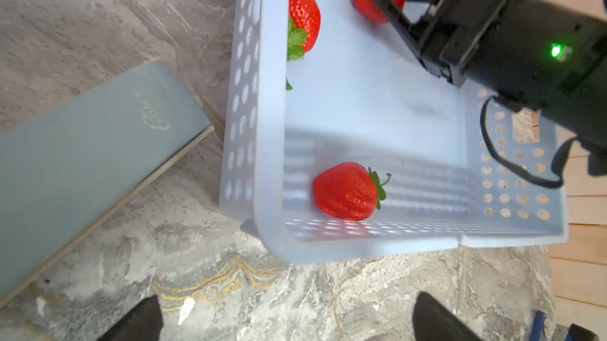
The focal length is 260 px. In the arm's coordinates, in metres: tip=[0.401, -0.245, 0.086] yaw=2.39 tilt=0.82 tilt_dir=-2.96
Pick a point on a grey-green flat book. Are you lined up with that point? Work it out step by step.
Grey-green flat book: at (40, 169)
Going straight down, the gripper lands at: (221, 266)
Error right in the image ≈ -0.075 m
Error up in the image ≈ 0.044 m
Image right, in the arm's axes = (cos(yaw), sin(yaw)) = (cos(2.39), sin(2.39)) = (-0.731, 0.683)
Image up, in the arm's axes = (-sin(yaw), cos(yaw)) = (-0.683, -0.731)
Move = error right × image right + error up × image up = -0.075 × (-0.731, 0.683) + 0.044 × (-0.683, -0.731) = (0.025, -0.083) m
Goal = tip + move = (0.401, -0.245) + (0.025, -0.083) = (0.426, -0.328) m
Length of the move = √(0.025² + (-0.083)²) = 0.087 m
Lined up (within 0.02 m)? 0.087 ≥ 0.02, so no
